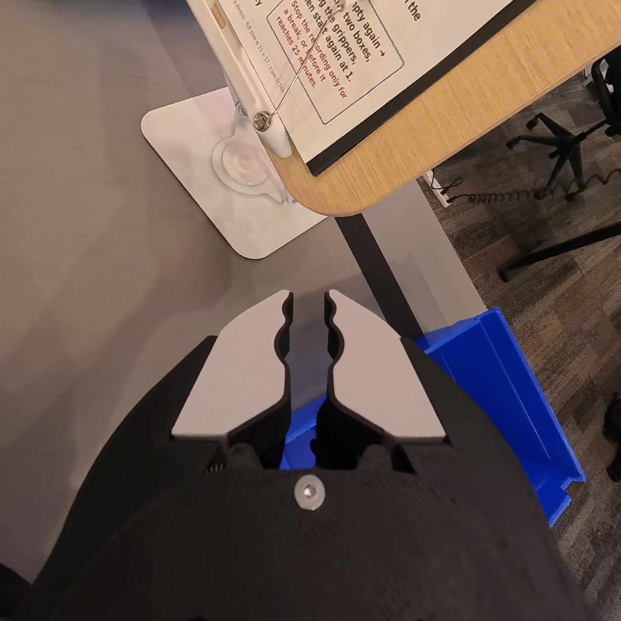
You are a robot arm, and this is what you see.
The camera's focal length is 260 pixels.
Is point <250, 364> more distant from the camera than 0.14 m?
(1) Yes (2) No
2
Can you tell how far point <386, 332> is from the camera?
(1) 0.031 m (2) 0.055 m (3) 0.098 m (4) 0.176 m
3
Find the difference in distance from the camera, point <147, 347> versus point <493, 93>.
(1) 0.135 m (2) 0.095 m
1
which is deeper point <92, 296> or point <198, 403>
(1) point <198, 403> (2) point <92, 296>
2
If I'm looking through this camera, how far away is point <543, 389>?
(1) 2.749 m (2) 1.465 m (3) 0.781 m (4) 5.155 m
2
